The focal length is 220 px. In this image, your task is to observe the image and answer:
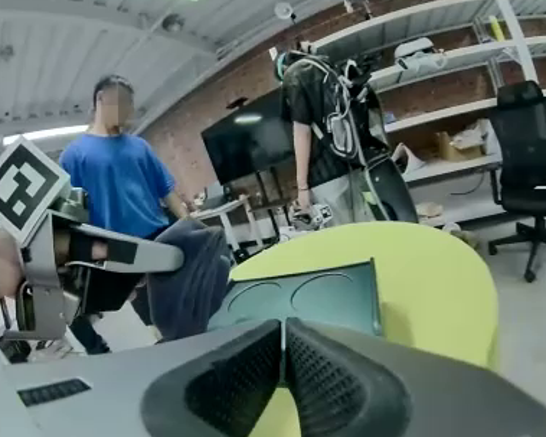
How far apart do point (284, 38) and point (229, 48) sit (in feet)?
2.434

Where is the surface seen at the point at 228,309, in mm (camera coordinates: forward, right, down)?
(314, -68, 136)

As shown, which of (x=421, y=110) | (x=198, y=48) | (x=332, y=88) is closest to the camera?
(x=332, y=88)

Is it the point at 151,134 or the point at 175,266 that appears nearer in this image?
the point at 175,266

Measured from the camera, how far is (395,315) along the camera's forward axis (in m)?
0.288

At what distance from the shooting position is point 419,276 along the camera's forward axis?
34.1cm

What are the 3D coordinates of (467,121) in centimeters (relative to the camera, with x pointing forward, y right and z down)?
(165.8, 198.9, -99.1)

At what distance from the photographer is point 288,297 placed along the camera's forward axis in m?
0.295

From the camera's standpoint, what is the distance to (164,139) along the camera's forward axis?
141.55 inches

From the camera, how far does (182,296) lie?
0.703 ft

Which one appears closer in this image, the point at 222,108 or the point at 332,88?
the point at 332,88

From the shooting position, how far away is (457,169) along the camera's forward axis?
1420 millimetres

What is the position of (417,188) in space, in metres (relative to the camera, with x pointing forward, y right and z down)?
(2.137, 1.597, -0.333)

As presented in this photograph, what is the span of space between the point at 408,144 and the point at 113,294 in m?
2.589

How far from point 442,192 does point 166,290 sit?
2.683 metres

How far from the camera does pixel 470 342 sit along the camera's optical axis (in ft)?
0.603

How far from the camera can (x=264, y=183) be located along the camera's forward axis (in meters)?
2.702

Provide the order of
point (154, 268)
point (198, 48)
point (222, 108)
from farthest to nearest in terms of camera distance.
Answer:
point (222, 108) → point (198, 48) → point (154, 268)

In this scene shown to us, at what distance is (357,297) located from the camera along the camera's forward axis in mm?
243

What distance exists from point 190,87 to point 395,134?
2.861 m

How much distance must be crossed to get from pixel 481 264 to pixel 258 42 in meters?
3.102

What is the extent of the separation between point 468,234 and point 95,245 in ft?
6.771

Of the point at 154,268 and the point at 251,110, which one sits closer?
the point at 154,268
